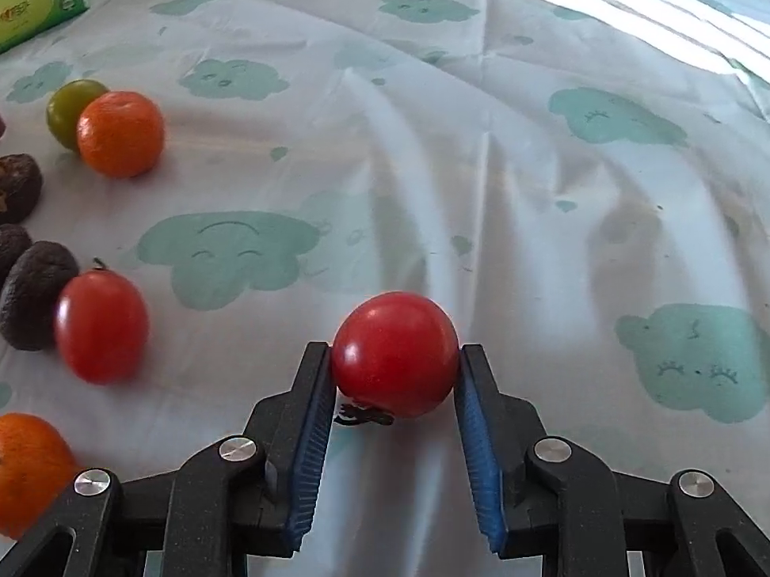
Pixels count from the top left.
The real-world width of the red tomato located at (396, 350) is close to 2.9 centimetres.
The depth of the green tomato located at (74, 96) is 19.0 centimetres.
The estimated depth of the green tissue pack from the camera is 30.2 centimetres.
